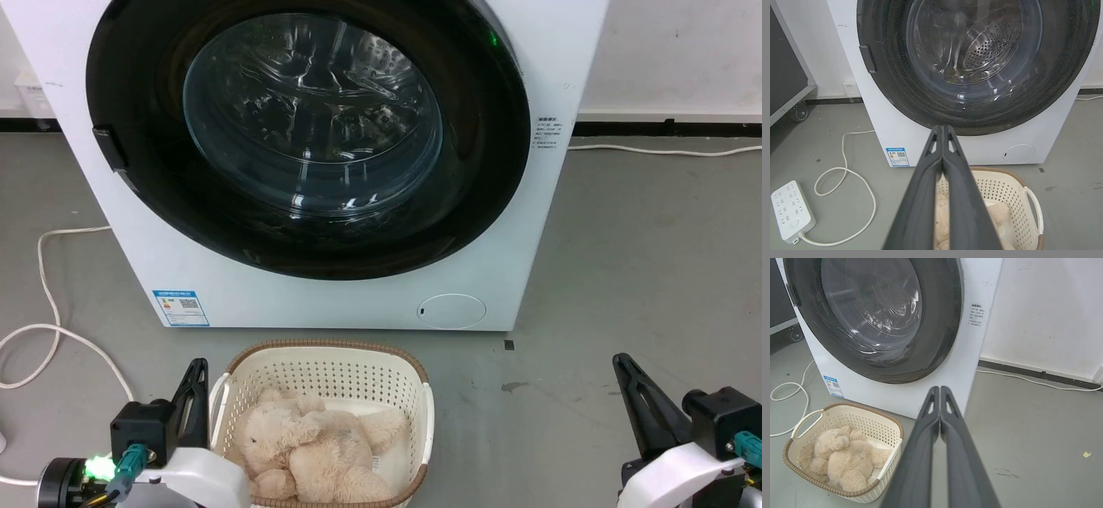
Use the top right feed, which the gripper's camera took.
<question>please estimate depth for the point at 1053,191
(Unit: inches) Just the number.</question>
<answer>23</answer>
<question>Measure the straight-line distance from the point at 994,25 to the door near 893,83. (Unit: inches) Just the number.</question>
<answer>11</answer>
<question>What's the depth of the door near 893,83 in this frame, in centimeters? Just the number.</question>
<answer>42</answer>
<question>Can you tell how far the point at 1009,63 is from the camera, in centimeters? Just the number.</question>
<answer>43</answer>
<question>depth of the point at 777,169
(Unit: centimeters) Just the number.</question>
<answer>79</answer>
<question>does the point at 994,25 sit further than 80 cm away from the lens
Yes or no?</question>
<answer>no</answer>
